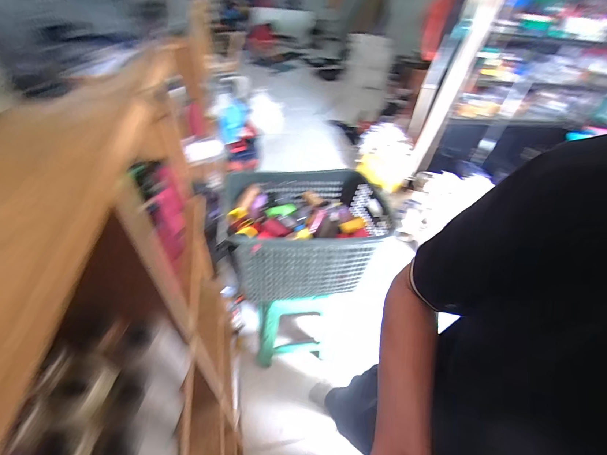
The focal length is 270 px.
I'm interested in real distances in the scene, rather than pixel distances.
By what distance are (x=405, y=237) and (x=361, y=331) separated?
2.359ft

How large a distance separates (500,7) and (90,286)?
7.419 feet

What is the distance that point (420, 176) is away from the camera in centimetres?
211.3

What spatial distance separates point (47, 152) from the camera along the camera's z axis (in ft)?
0.60

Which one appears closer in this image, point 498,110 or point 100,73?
point 100,73

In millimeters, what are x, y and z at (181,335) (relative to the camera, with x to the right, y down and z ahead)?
(-160, 142, 350)

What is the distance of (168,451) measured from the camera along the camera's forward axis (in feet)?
0.89

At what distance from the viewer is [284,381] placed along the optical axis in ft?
4.53

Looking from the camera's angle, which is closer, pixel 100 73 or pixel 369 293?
pixel 100 73

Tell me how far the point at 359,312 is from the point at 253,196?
3.514ft

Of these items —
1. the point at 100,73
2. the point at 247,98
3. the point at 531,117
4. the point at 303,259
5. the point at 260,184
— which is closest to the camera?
the point at 100,73

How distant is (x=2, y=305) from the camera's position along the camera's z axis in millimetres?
113

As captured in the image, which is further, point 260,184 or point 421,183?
point 421,183

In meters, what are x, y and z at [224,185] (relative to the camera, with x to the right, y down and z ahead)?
(-0.289, -0.152, 0.974)

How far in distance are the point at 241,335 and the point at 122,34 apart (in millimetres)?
1270

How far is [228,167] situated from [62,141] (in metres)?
1.46

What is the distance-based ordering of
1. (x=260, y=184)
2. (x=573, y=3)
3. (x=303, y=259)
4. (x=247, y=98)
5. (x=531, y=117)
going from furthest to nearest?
(x=247, y=98) > (x=531, y=117) > (x=573, y=3) > (x=260, y=184) > (x=303, y=259)

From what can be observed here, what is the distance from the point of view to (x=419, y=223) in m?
1.76

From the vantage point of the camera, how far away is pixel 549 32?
1.77 m

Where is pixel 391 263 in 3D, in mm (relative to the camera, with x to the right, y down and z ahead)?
(606, 252, 1841)

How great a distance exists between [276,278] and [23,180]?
28.84 inches

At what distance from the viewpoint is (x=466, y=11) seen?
1.59 metres

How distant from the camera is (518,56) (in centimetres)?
182.4
